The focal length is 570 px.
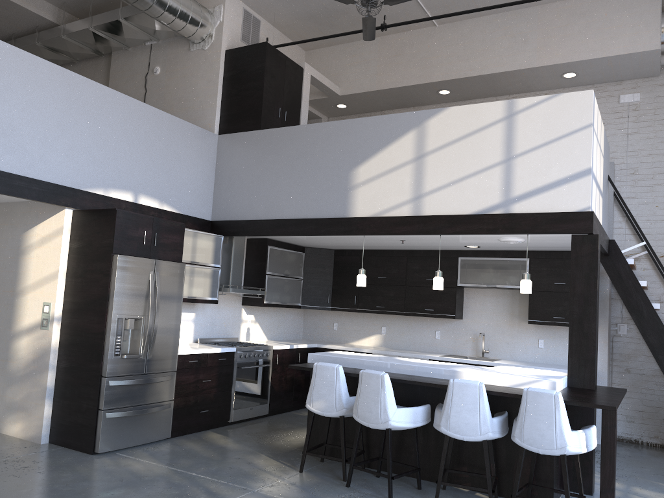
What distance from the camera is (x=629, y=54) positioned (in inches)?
267

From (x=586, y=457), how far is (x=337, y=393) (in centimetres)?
216

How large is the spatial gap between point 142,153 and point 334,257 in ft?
10.9

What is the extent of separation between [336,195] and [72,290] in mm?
2835

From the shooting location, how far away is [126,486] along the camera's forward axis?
4.28m

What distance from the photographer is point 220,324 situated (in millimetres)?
7383

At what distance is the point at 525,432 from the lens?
159 inches

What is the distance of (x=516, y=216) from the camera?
5.31m

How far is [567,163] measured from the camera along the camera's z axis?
16.9 ft

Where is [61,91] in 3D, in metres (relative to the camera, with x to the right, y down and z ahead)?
(-2.53, -1.56, 5.39)

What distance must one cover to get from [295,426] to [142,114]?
3.92 meters

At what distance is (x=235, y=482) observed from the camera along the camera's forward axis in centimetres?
452

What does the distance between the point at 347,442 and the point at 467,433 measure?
1422 millimetres

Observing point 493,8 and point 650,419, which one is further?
point 650,419

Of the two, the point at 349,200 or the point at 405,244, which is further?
the point at 405,244

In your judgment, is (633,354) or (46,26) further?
(46,26)

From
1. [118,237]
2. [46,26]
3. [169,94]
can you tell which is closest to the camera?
[118,237]

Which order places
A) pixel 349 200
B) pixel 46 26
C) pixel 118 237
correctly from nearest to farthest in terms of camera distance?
pixel 118 237 < pixel 349 200 < pixel 46 26

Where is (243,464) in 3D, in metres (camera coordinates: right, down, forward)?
(-0.78, 1.81, 5.03)

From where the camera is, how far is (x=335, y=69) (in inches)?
346

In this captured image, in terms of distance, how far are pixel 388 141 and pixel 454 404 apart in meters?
2.95

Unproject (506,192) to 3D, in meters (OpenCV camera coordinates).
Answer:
(1.64, -0.61, 5.40)

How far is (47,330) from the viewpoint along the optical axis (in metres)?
5.39
